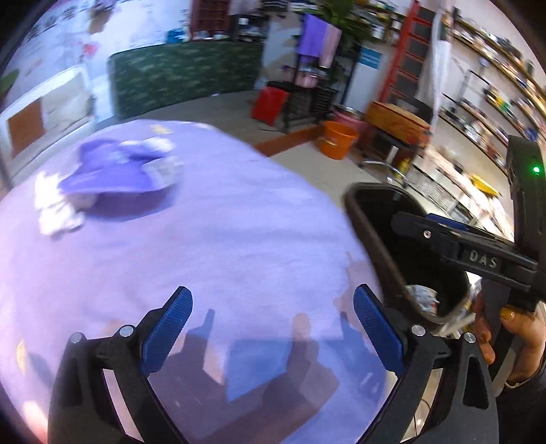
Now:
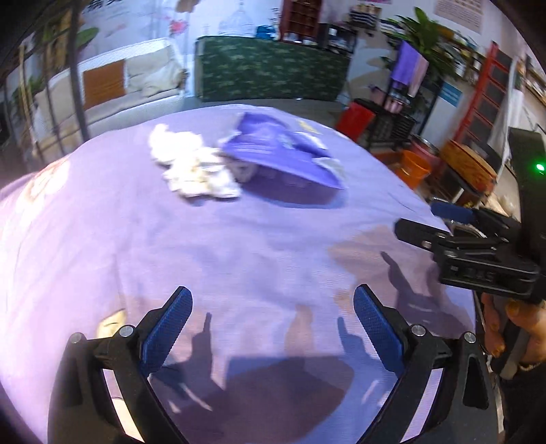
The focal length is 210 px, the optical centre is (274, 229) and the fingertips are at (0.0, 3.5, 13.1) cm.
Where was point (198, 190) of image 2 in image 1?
[53, 228]
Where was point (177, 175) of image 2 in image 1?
[43, 218]
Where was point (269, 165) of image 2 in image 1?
[90, 190]
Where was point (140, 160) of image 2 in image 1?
[26, 210]
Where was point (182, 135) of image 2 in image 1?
[48, 179]
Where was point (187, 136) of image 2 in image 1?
[50, 180]
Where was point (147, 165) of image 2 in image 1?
[31, 212]
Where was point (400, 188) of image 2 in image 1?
[252, 163]
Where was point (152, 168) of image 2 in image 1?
[34, 215]
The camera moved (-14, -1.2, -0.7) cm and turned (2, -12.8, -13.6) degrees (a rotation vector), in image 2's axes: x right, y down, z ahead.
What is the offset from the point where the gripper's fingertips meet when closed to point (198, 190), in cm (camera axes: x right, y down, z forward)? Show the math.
Same point in image 1: (53, 228)
Lens distortion: too large to triangulate
Estimated depth ≈ 20.5 cm
Right of the camera ≈ -7.9 cm
Down from the camera ≈ -4.1 cm
From the fingertips = (right, down, depth) - fingertips = (-7.9, -4.1, 20.5) - (0.0, 3.5, 13.1) = (-7.9, -7.6, 7.4) cm
Is that point where the fingertips would close? no
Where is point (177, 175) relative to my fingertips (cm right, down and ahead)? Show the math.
Same point in image 1: (43, 218)
Lens distortion: too large to triangulate
Estimated depth ≈ 21.5 cm
Right of the camera ≈ -11.1 cm
Down from the camera ≈ -6.2 cm
From the fingertips = (right, down, depth) - fingertips = (-11.1, -6.2, 21.5) - (0.0, 3.5, 13.1) = (-11.1, -9.7, 8.4) cm
Is that point where the fingertips would close? no
